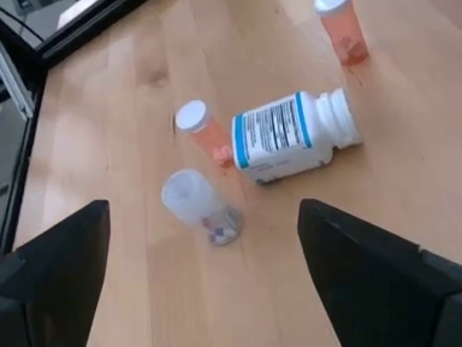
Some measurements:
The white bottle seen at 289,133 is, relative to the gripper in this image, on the right.
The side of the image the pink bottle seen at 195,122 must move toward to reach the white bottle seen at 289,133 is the right.
